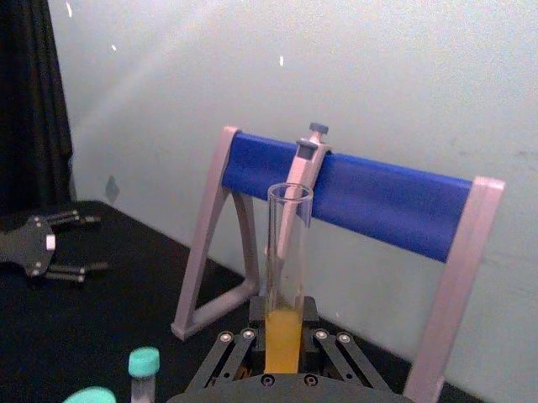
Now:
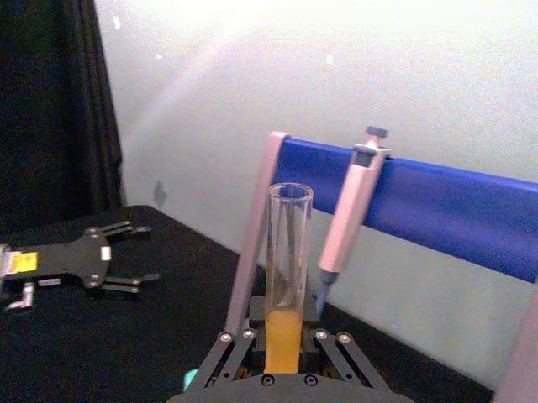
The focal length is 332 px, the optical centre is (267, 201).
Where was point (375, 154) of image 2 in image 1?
[317, 148]
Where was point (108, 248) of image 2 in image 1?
[53, 238]
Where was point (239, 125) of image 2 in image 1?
[194, 120]
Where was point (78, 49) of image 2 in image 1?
[25, 33]
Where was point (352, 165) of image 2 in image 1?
[296, 158]
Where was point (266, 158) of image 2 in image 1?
[218, 151]
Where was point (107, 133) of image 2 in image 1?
[56, 123]
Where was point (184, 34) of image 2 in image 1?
[141, 27]
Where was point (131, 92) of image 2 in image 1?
[84, 83]
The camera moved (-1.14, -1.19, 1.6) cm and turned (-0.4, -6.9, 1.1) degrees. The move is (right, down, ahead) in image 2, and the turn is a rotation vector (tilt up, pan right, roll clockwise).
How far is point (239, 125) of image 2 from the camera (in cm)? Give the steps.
Same point in image 1: (194, 120)
Lens distortion: small
Without the rotation = (194, 120) rotated by (0.4, 6.9, -1.1) degrees = (233, 120)
Disparity in x = 233 − 239 = -6 px, too small to triangulate
Depth by eye ≈ 58.3 cm
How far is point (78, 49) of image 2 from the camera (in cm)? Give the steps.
Same point in image 1: (25, 33)
Lens distortion: small
Without the rotation = (25, 33) rotated by (0.4, 6.9, -1.1) degrees = (78, 47)
Disparity in y = 47 − 49 = -2 px, too small to triangulate
Depth by eye ≈ 82.8 cm
